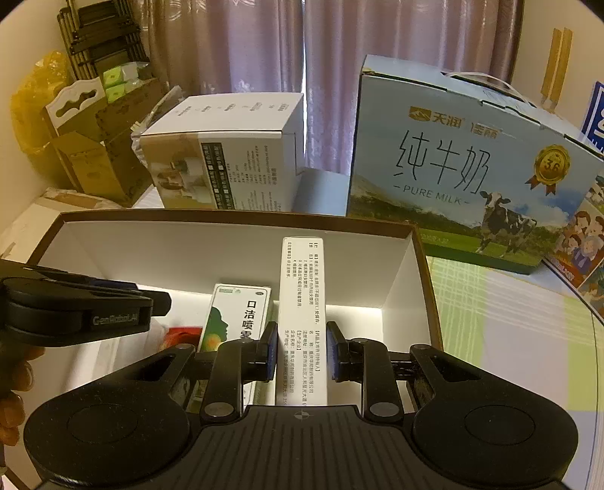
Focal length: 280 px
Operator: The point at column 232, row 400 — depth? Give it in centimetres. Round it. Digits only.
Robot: 6
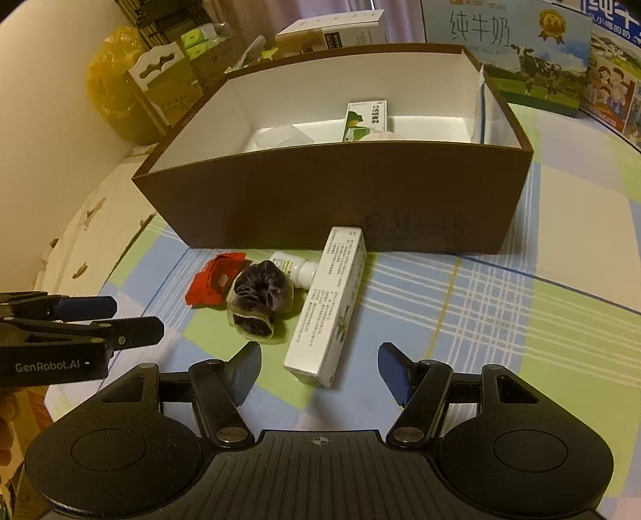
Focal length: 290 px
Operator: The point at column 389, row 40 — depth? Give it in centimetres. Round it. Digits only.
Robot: 38
